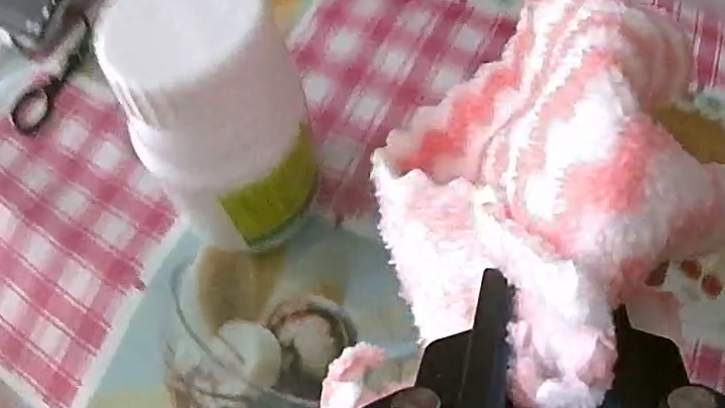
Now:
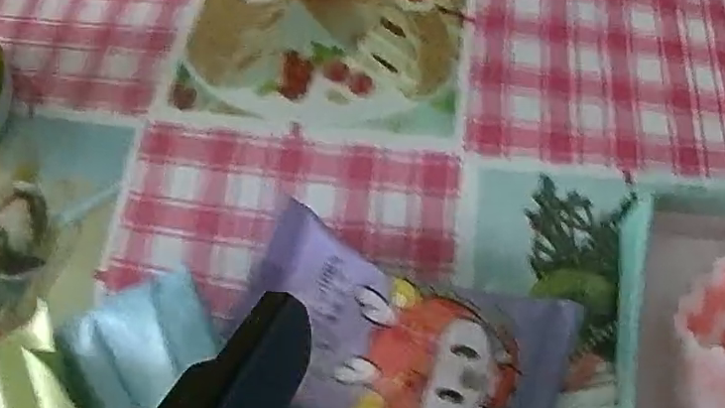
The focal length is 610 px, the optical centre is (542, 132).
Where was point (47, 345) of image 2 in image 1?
out of view
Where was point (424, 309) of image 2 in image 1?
out of view
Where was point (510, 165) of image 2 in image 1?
out of view
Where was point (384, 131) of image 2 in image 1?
out of view
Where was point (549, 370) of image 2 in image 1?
out of view
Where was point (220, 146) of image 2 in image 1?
hidden
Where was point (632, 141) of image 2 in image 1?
out of view
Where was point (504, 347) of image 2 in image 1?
out of view
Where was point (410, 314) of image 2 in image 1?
out of view
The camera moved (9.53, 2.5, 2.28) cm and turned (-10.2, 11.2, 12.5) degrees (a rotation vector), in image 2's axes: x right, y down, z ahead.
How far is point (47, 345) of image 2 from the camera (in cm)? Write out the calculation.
In image 1: out of view, so can't triangulate
Estimated depth ≈ 11.5 cm
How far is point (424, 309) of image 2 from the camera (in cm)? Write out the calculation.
In image 1: out of view, so can't triangulate
Estimated depth ≈ 16.5 cm
